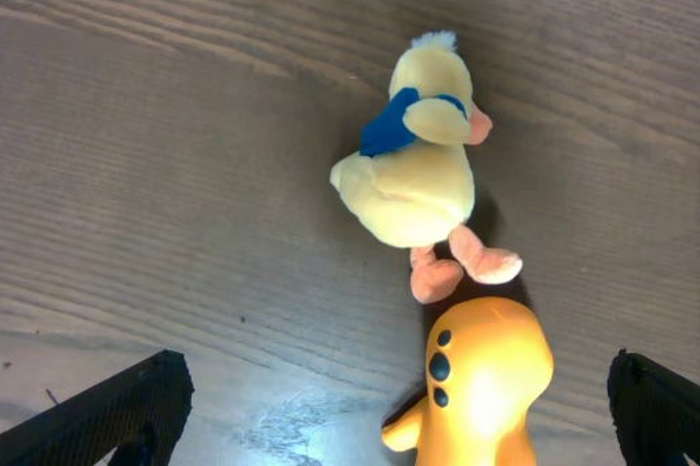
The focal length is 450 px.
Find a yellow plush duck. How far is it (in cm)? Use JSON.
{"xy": [401, 182], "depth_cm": 22.1}
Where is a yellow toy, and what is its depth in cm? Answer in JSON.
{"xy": [488, 353], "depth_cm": 21.6}
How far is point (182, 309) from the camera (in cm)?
26.9
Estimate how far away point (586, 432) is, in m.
0.273
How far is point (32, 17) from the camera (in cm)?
28.6
